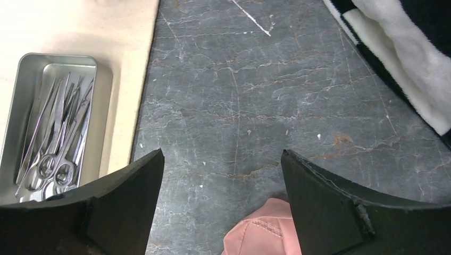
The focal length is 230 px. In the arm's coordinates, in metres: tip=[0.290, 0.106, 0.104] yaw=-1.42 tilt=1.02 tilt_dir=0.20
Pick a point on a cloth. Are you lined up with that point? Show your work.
Cloth: at (264, 235)
Going straight down, the gripper lands at: (229, 156)
Offset right in the picture ~ 0.035 m
Offset up in the picture ~ -0.078 m
Picture right, in the arm's axes = (cos(yaw), sin(yaw)) = (cos(-1.42), sin(-1.42)) = (0.150, -0.989)
Picture up, in the arm's axes = (-sin(yaw), cos(yaw)) = (0.989, 0.150)
Move = offset right * picture right + offset up * picture up = 0.035 * (0.150, -0.989) + (-0.078) * (0.989, 0.150) = (-0.072, -0.046) m
Target = tip + move = (0.290, 0.106) + (-0.072, -0.046) = (0.218, 0.060) m
Length of the move = sqrt((-0.072)**2 + (-0.046)**2) = 0.085 m
Lined up (within 0.02 m)? 0.085 >= 0.02, so no
